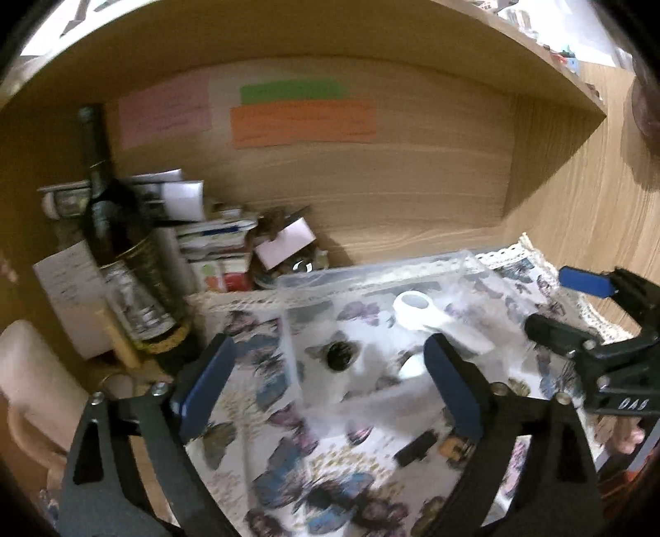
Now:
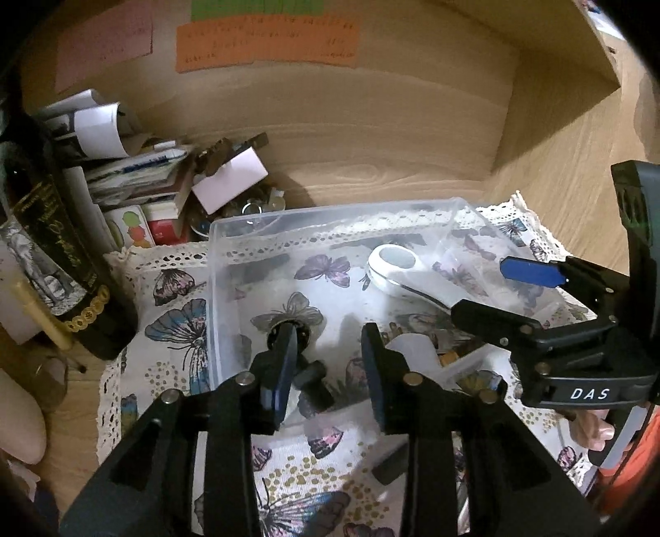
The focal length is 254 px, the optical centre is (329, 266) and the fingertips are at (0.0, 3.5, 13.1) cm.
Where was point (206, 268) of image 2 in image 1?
[267, 311]
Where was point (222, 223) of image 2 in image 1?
[283, 278]
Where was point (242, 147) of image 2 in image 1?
[293, 217]
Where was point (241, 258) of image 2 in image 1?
[295, 304]
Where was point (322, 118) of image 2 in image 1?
[353, 188]
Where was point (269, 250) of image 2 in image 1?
[317, 298]
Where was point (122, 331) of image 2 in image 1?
[191, 355]
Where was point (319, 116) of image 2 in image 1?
[350, 187]
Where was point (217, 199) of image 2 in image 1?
[275, 258]
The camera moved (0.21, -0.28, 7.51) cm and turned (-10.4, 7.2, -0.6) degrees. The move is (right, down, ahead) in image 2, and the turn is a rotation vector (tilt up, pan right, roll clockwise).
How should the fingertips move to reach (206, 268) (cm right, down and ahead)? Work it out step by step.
Match in image 1: (267, 311)
Lens distortion: too large to triangulate
Depth ≈ 22.0 cm
Right of the camera ≈ -11.7 cm
Down from the camera ≈ 0.2 cm
From the fingertips = (right, down, depth) - fingertips = (-11.7, 0.2, 22.0) - (0.0, 3.5, 13.1) = (-11.7, -3.3, 8.9) cm
Between the fingers? no
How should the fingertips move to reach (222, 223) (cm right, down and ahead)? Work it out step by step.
Match in image 1: (283, 278)
Lens distortion: too large to triangulate
Depth ≈ 18.5 cm
Right of the camera ≈ -8.4 cm
Down from the camera ≈ -3.4 cm
From the fingertips = (right, down, depth) - fingertips = (-8.4, -3.4, 18.5) - (0.0, 3.5, 13.1) = (-8.4, -6.9, 5.4) cm
Between the fingers? no
